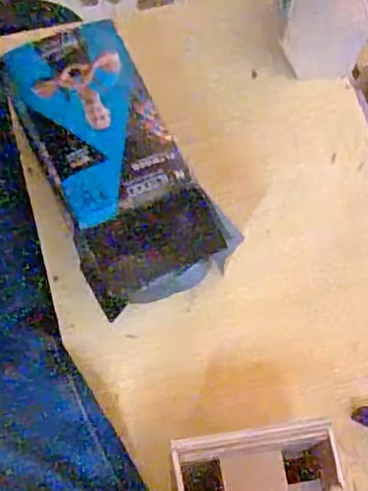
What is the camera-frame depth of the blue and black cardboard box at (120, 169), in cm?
48.8
